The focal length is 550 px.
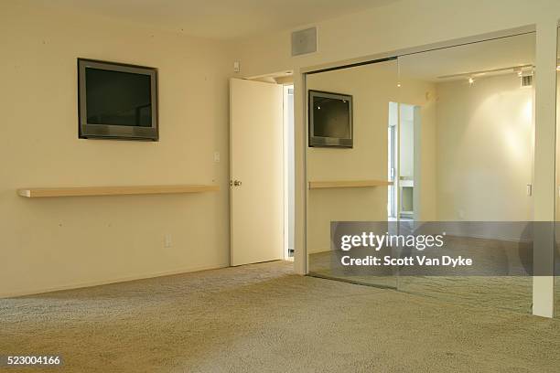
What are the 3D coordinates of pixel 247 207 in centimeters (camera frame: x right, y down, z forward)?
(-36, 23, 614)

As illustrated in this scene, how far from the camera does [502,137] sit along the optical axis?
421cm

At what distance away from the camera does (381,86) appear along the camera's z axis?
4.88 metres

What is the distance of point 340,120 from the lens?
5.20 meters

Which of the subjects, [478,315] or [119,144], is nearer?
[478,315]

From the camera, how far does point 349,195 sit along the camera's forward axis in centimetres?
517

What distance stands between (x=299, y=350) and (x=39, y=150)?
2934 mm

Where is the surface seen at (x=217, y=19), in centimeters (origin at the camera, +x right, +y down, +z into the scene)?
(-58, -155, 512)

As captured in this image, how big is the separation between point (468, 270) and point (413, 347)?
4.59 ft

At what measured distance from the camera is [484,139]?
171 inches

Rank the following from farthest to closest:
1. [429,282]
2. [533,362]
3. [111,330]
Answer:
1. [429,282]
2. [111,330]
3. [533,362]

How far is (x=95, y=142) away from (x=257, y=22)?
188cm

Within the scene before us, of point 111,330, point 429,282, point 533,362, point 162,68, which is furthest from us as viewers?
point 162,68

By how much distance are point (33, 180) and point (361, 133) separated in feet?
9.51

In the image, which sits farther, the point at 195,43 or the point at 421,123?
the point at 195,43

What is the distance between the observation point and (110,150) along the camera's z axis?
514cm

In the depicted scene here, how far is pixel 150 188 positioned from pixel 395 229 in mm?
2274

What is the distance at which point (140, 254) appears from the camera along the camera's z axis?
5.40 meters

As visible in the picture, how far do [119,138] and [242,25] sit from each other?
1.60 m

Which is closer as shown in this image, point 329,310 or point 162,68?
point 329,310

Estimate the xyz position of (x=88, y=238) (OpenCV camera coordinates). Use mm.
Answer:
(-1749, 472, 5039)

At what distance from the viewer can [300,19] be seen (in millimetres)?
5129

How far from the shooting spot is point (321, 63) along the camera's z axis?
522 centimetres
